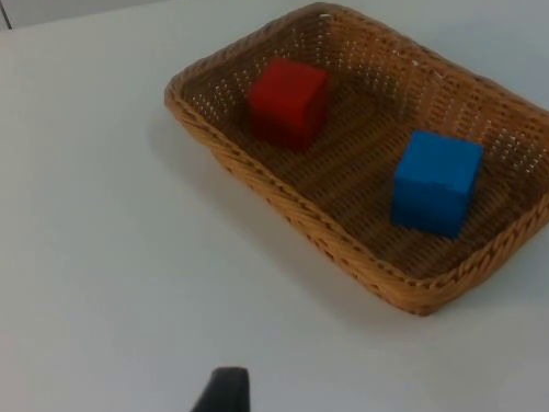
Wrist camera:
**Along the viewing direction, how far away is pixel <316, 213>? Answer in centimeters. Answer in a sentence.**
The camera sees pixel <316, 213> at a depth of 44.2 cm.

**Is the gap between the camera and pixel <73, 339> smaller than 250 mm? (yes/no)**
No

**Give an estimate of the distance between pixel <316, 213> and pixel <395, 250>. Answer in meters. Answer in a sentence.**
The 3D distance between pixel <316, 213> and pixel <395, 250> comes to 0.080 m.

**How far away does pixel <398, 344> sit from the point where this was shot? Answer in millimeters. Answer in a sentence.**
Along the camera's viewing axis, pixel <398, 344> is 447 mm out.

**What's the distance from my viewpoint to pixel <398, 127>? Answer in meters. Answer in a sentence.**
The estimated depth of pixel <398, 127> from the camera is 0.574 m.

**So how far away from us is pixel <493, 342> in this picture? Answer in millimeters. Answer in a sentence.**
The z-distance from the camera to pixel <493, 342> is 445 mm.

